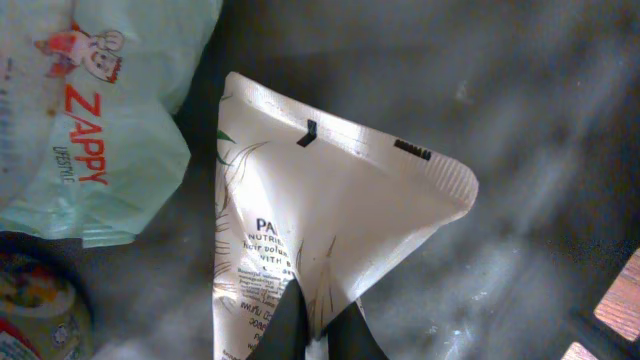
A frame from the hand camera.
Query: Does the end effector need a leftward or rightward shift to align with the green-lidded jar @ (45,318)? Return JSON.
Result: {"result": "left"}
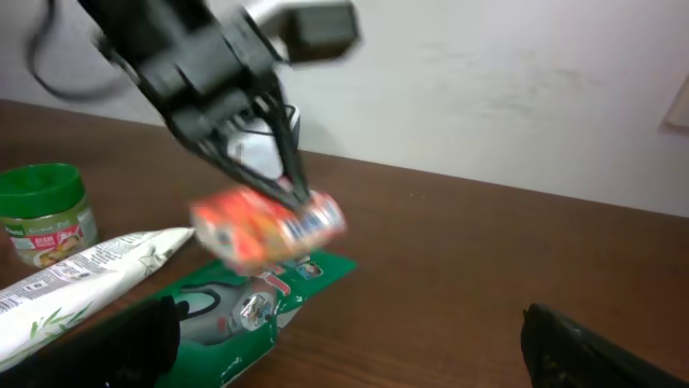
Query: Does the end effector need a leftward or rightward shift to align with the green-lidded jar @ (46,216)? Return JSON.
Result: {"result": "left"}
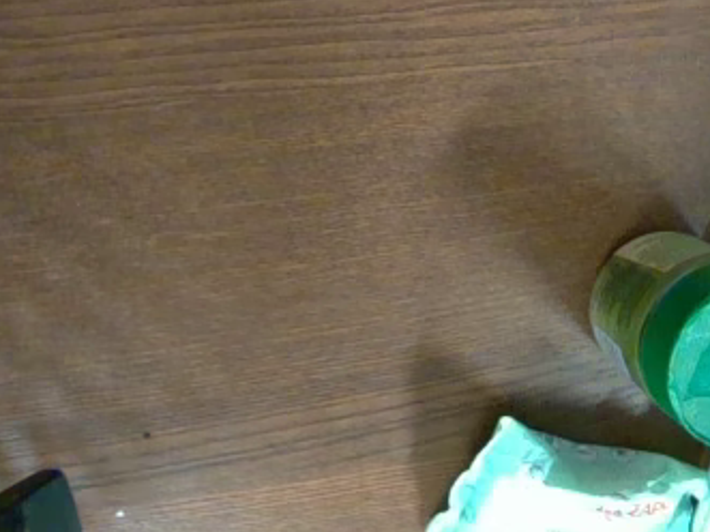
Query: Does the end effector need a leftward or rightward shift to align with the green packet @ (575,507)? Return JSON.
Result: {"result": "right"}
